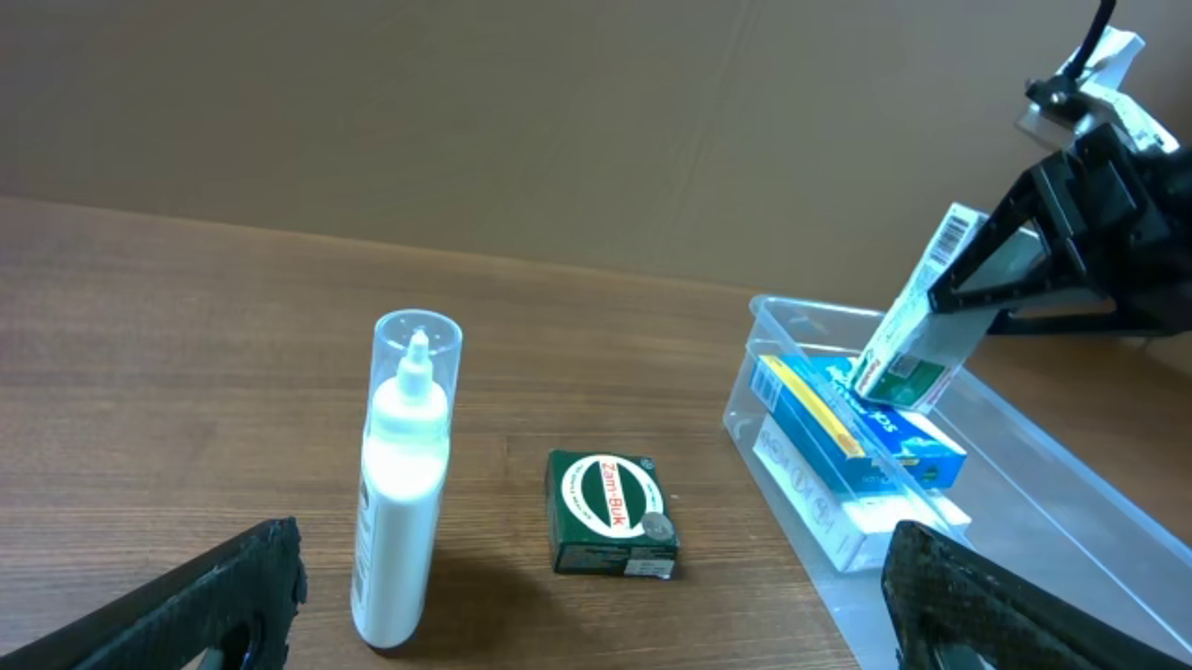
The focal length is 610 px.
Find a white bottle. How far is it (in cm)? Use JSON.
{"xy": [401, 475], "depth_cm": 20.5}
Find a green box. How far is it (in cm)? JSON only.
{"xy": [611, 512], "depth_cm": 31.1}
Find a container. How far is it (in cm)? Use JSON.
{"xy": [1097, 540], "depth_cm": 30.3}
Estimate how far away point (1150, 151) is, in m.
0.25
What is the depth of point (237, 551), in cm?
8.0
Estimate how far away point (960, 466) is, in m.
0.34
